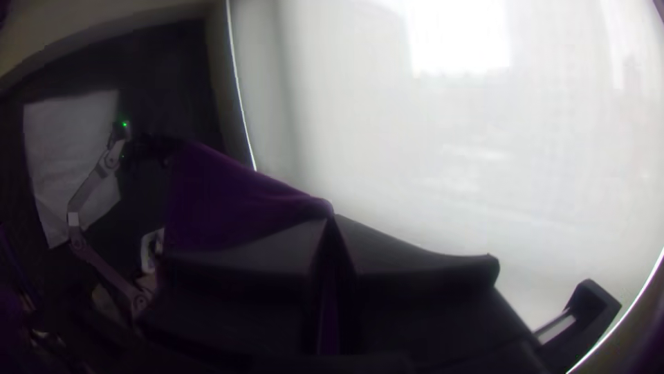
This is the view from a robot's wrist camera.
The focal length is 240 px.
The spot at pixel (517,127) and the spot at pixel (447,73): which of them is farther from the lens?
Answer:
the spot at pixel (447,73)
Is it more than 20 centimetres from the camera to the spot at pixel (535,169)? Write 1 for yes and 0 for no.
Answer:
1
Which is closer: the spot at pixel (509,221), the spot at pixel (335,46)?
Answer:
The closer one is the spot at pixel (509,221).
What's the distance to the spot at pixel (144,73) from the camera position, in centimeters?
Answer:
It's roughly 126.0 centimetres from the lens.
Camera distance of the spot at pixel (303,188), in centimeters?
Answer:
102.5 centimetres or so.
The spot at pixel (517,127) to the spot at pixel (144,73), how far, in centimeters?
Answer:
Just about 206.6 centimetres.
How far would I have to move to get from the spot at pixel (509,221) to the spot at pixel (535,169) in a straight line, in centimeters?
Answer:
It comes to 14.7 centimetres.
